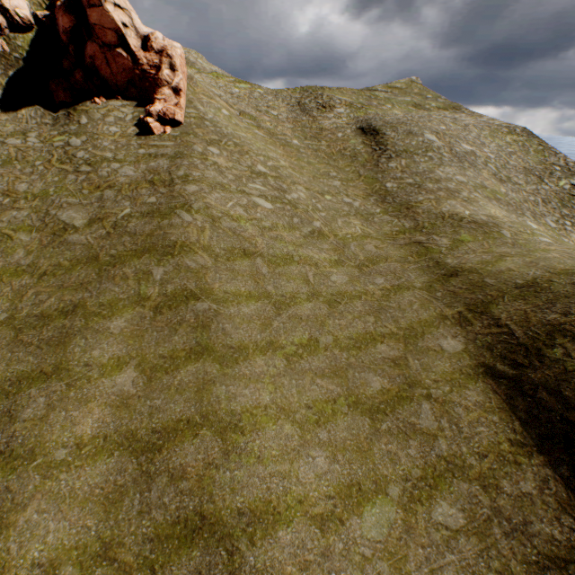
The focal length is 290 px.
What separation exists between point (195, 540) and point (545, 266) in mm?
20313

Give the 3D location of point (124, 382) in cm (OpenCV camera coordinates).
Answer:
(-679, 395, 1197)

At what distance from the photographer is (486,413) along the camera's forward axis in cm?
1176

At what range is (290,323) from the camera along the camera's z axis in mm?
14828

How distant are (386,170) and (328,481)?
27.5 metres

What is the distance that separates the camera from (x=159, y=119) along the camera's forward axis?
23.1m

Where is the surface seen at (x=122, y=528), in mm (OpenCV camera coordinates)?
(-5268, 7709, 9188)

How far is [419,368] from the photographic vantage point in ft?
44.2

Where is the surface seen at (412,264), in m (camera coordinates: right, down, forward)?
(8.47, -1.55, 19.42)

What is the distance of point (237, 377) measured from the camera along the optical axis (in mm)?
12414

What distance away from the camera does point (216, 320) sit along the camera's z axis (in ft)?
46.0

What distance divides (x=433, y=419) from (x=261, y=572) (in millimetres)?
8204

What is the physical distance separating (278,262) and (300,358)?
6.43 metres

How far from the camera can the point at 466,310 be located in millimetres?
15148

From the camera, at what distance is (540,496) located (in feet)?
32.4

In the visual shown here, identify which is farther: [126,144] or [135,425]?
[126,144]

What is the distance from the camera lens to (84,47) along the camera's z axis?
78.2 ft

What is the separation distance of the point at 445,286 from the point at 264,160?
1763 cm

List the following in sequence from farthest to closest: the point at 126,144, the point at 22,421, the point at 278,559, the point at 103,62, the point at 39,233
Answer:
the point at 103,62, the point at 126,144, the point at 39,233, the point at 22,421, the point at 278,559

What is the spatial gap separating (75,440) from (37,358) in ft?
14.4

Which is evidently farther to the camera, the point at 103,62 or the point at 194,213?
the point at 103,62

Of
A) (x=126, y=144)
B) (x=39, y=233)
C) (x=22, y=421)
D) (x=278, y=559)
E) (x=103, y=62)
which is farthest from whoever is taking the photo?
(x=103, y=62)

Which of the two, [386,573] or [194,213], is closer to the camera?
[386,573]
